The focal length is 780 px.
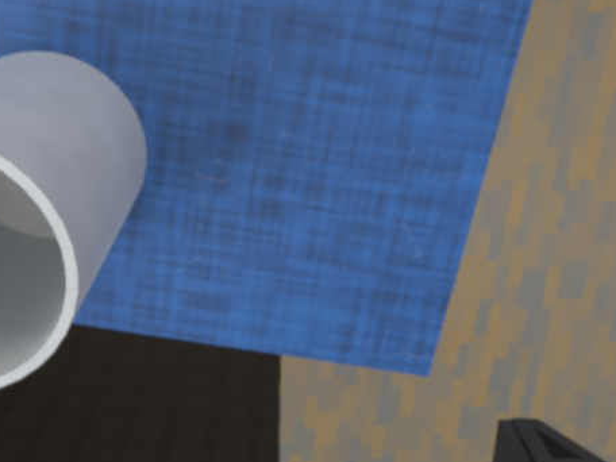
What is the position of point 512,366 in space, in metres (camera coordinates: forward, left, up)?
(1.335, -0.345, -0.229)

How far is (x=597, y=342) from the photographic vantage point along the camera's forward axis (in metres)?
1.320

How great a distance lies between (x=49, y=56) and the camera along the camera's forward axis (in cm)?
27.5

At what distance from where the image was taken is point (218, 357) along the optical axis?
2.505 ft

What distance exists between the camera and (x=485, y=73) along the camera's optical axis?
289 millimetres

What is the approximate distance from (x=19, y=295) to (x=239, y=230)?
8.9cm

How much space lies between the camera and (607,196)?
1.217 m

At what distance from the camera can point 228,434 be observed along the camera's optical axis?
657 mm

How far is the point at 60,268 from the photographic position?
0.278 metres

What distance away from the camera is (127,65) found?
284 mm

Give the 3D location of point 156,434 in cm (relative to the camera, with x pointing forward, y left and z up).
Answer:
(64.9, 12.6, -16.9)

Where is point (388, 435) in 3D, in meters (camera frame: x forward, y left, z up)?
(1.385, -0.141, -0.359)

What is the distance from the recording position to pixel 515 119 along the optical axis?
3.823ft
